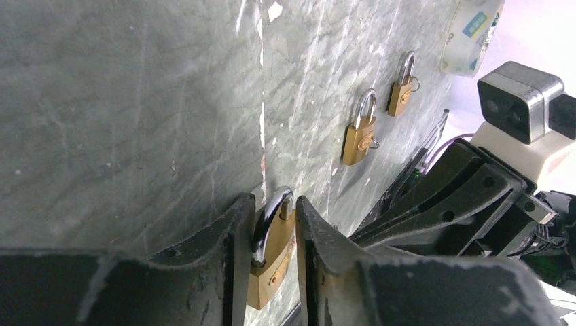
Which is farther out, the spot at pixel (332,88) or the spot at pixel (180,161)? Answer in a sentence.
Of the spot at pixel (332,88) and the spot at pixel (180,161), the one sitting further away is the spot at pixel (332,88).
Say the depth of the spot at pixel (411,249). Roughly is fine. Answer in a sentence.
The distance between the lens and the spot at pixel (411,249) is 22 centimeters.
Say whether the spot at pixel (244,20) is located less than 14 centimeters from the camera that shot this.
yep
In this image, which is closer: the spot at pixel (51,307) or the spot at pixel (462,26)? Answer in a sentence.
Between the spot at pixel (51,307) and the spot at pixel (462,26), the lens is nearest to the spot at pixel (51,307).
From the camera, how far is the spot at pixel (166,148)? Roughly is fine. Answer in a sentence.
From the viewpoint of this photo, the spot at pixel (166,148) is 10 centimeters away.
